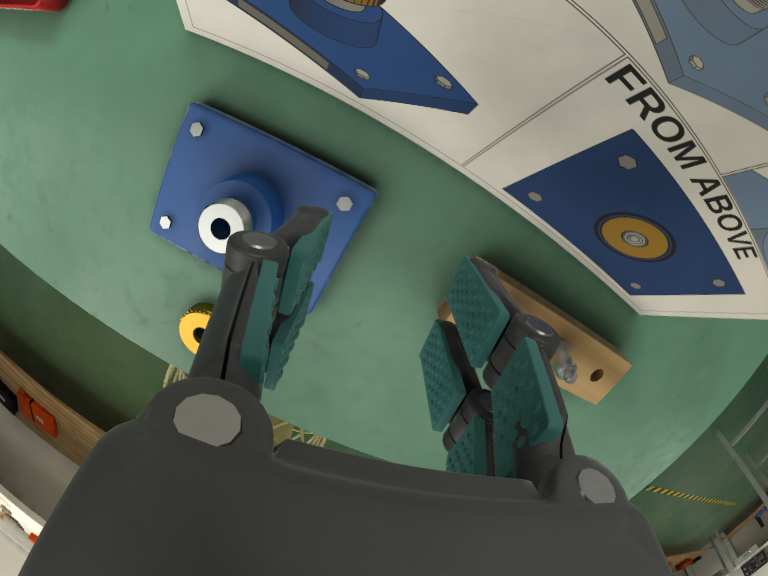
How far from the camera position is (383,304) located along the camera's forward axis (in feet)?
0.861

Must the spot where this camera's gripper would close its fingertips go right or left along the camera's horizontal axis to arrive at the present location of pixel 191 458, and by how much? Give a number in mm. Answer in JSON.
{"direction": "left", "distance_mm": 17}

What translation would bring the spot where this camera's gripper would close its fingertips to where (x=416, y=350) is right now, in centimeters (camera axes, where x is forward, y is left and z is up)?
(15.1, -2.7, -4.1)

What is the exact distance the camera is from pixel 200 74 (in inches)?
7.49

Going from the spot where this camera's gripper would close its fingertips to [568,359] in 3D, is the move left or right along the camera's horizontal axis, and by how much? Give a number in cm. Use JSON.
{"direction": "right", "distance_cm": 13.1}

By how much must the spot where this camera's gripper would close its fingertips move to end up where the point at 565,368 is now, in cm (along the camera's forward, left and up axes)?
(9.4, -12.7, -4.8)

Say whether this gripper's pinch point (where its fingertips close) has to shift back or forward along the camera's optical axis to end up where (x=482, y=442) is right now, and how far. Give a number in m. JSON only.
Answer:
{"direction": "back", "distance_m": 0.038}

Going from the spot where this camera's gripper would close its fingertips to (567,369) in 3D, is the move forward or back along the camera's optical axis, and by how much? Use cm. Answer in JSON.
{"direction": "forward", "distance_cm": 9.2}

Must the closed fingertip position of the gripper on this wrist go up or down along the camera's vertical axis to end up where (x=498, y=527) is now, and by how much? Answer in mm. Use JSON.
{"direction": "down", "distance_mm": 19}

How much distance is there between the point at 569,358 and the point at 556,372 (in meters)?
0.014

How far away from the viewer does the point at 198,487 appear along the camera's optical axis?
1.04 inches

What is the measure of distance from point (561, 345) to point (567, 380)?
3.3cm

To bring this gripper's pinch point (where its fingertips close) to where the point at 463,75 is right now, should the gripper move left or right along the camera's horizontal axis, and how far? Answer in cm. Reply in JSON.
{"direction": "right", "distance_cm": 3.6}

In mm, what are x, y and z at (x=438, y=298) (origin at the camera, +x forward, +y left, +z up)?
(260, -40, -8)

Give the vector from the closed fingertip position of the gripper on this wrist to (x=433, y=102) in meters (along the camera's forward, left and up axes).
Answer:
(0.035, -0.027, 0.102)

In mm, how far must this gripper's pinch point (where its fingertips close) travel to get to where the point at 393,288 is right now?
129

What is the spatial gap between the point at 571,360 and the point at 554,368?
0.014 m

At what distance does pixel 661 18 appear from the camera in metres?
0.062

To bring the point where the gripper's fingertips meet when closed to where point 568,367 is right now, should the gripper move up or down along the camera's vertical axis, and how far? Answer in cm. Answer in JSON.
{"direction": "down", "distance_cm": 4.7}

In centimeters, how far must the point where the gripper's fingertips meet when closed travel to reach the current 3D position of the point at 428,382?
3.5
